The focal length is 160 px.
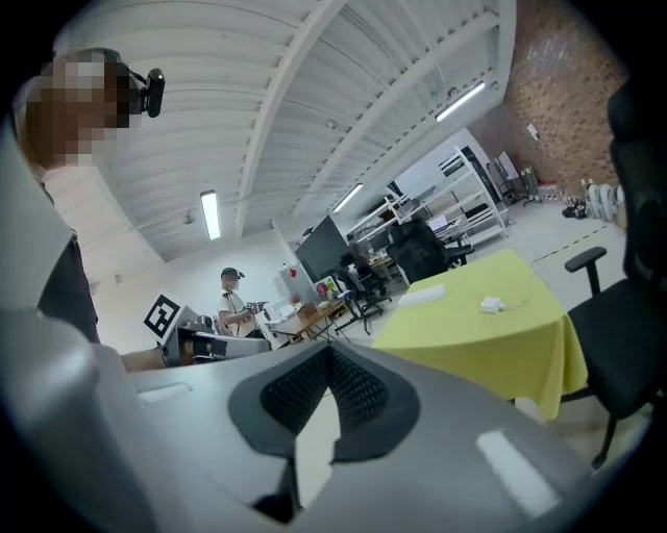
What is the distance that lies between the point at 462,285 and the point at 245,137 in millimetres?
2400

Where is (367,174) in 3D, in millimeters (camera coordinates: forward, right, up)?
(3720, 917, 2352)

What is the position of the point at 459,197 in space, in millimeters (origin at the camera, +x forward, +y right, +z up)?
(3367, 3415, 1813)

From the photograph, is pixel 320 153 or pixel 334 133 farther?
pixel 320 153

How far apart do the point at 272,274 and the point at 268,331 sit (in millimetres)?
1236

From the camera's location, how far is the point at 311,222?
4.311 m

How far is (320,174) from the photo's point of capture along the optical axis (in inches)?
112.61

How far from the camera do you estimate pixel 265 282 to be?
3246mm

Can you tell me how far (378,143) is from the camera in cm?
271.6

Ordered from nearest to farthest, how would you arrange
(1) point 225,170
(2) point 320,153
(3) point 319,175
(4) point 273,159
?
1. (1) point 225,170
2. (4) point 273,159
3. (2) point 320,153
4. (3) point 319,175

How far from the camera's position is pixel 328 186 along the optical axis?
363.2 centimetres

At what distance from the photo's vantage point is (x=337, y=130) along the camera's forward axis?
2019 mm

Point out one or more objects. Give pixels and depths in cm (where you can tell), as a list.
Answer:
- person [231,305]
- strip [423,296]: 63.3 cm

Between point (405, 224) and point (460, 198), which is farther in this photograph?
point (460, 198)

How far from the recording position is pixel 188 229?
218.4 cm

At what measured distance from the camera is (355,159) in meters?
3.019

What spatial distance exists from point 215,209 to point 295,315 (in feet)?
5.784

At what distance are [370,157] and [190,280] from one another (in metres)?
4.655
